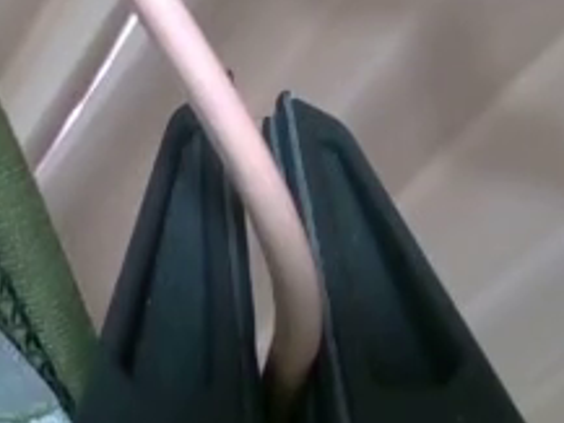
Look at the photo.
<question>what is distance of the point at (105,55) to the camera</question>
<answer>69.7 centimeters</answer>
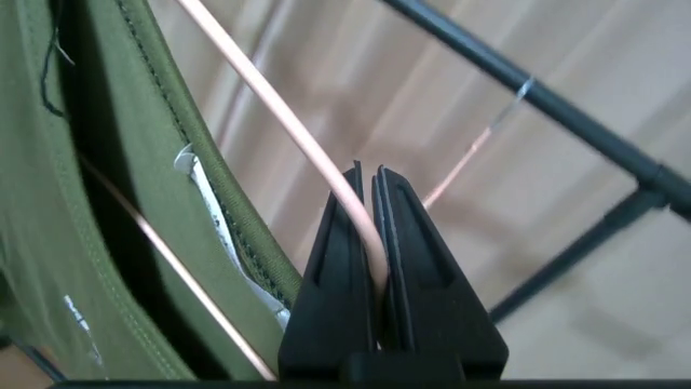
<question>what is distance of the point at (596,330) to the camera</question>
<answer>69.4 centimeters</answer>
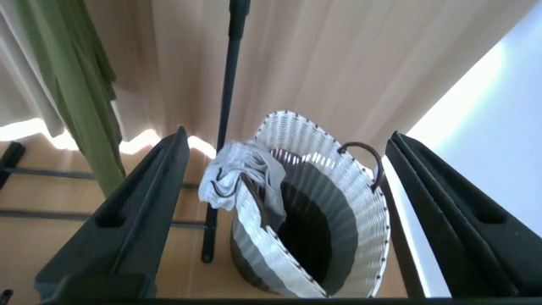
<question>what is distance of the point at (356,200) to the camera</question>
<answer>78.5 centimeters</answer>
